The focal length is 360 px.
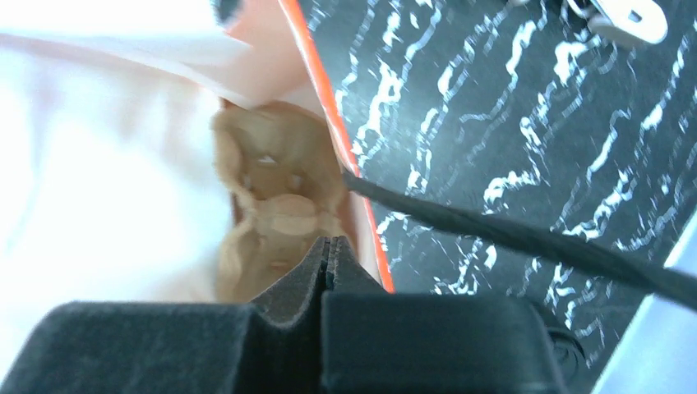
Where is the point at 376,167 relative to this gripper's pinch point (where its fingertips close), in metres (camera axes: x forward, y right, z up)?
(0.209, 0.036, 0.051)

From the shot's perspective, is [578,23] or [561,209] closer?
[578,23]

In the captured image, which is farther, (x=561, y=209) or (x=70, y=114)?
(x=561, y=209)

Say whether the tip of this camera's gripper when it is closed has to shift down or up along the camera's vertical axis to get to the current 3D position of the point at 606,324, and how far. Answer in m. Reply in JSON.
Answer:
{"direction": "down", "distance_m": 0.135}

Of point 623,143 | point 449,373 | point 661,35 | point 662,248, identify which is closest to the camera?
point 449,373

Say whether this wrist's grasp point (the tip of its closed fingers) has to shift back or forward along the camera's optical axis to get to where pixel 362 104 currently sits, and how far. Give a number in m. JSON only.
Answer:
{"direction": "forward", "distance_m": 0.196}

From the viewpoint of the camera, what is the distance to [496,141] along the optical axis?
36.9cm

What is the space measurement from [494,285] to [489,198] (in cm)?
10.2

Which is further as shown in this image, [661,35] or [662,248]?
[662,248]

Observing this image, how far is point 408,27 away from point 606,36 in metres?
0.206

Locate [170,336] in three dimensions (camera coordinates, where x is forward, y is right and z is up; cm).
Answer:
(3.1, -1.6, -1.2)

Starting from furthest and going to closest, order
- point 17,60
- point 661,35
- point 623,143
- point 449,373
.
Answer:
1. point 623,143
2. point 661,35
3. point 17,60
4. point 449,373

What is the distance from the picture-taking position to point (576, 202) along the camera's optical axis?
395 mm

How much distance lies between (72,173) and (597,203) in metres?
0.537

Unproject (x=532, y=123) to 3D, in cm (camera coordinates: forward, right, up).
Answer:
(37.0, 19.1, 8.1)

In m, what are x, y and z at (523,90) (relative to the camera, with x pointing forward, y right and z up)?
(0.362, 0.179, 0.113)

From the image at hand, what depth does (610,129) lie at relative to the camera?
0.382 meters

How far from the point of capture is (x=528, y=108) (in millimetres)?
367

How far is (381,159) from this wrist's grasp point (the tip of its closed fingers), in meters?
0.220

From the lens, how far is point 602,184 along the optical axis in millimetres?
394

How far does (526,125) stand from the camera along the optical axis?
1.214 feet

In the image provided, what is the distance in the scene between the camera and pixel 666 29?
14.48 inches

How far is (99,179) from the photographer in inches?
12.76

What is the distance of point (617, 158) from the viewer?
390mm

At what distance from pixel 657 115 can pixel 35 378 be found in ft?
1.711

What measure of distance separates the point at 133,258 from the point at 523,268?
408mm
